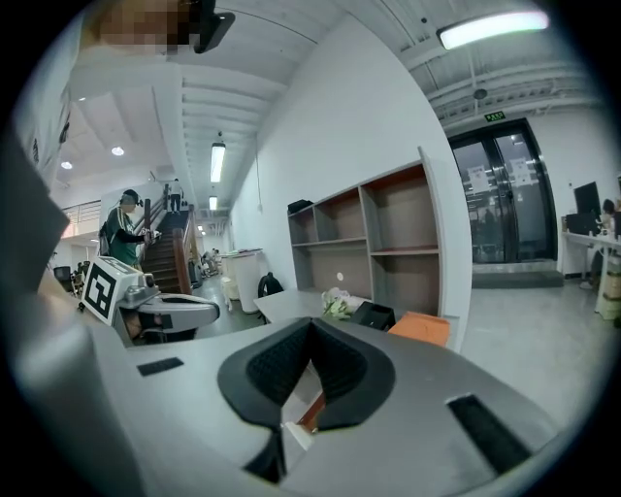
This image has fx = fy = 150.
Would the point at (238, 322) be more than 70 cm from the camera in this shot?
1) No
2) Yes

2

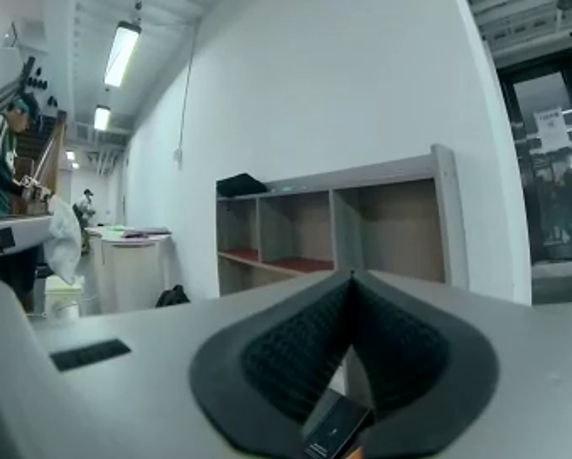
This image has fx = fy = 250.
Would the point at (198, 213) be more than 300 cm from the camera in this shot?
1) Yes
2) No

2

